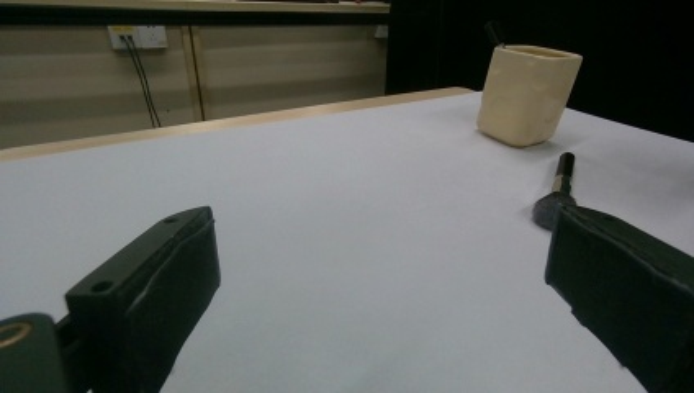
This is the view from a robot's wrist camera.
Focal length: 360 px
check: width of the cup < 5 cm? No
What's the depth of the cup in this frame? 40 cm
